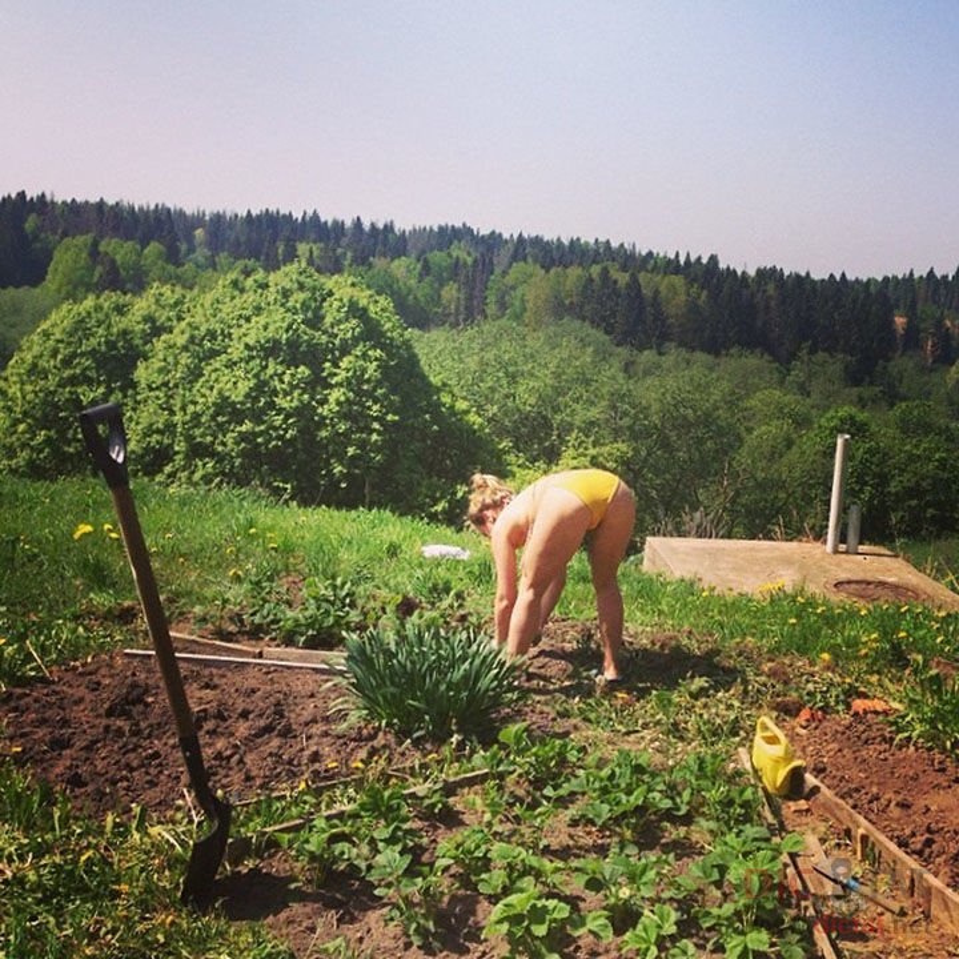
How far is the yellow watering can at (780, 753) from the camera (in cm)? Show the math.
Edges: (755, 724), (803, 794)
Real span ~ 28.8 cm
Span in pixels = sqrt((803 - 755)**2 + (794 - 724)**2) = 85 px
Focal length ~ 960 px
Distance = focal length * real span / span in pixels = 960 * 28.8 / 85 = 325.3 cm
